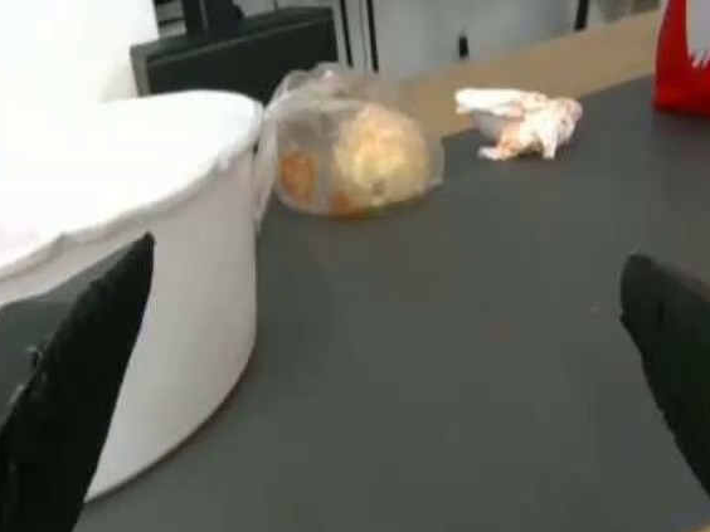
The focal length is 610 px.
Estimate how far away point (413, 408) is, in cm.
27.3
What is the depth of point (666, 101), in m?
0.520
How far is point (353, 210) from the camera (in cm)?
45.4
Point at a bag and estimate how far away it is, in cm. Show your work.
Pixel: (358, 156)
Edges: (277, 147), (425, 129)
Apparent size = √((425 - 277)² + (147 - 129)²) = 149 px
Real size ≈ 11.3 cm
Depth = focal length · real size / apparent size = 610 · 11.3 / 149 = 46.3 cm
